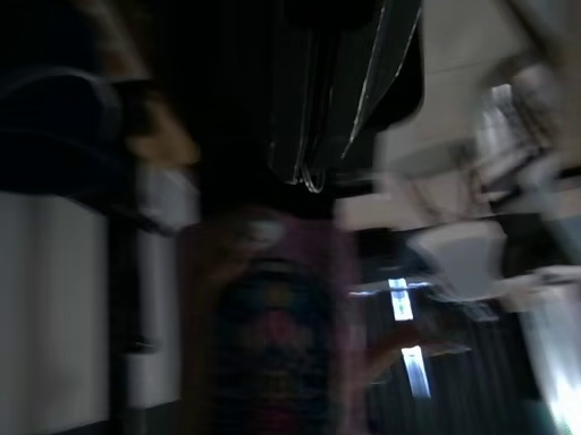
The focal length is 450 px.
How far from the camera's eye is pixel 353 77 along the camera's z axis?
0.243ft

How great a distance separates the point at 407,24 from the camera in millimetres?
68

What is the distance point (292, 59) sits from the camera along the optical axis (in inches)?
2.76

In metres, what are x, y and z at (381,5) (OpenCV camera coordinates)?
(0.013, -0.030, 0.065)

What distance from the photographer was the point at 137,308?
86.5 centimetres

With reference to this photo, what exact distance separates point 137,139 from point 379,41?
0.785 meters

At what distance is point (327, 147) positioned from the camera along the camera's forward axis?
3.52 inches

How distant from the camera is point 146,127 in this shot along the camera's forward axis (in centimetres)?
78.5

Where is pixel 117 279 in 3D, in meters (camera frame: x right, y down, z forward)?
(-0.333, 0.119, 0.842)

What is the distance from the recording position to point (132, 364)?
825 mm

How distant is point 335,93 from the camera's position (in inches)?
3.01

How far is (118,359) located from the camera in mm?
810

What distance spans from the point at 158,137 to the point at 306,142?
0.760 metres

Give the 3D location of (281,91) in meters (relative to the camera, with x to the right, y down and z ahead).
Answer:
(-0.001, -0.021, 0.076)
